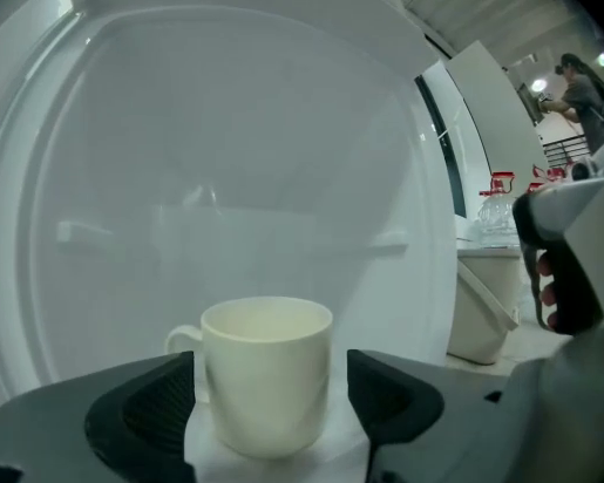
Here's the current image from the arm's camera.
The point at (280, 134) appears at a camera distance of 10 inches.
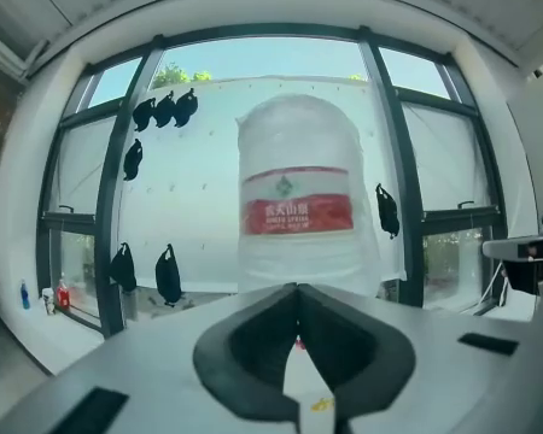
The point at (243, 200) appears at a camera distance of 13 inches.
